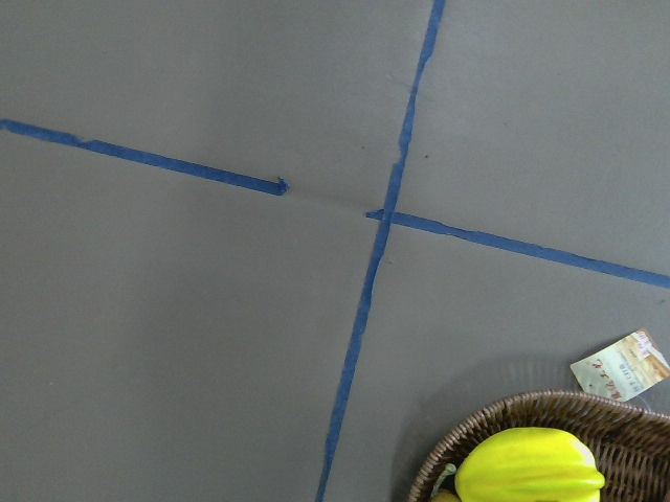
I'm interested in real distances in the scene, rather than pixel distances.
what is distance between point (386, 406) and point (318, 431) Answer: 59 millimeters
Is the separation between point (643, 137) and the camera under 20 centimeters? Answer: no
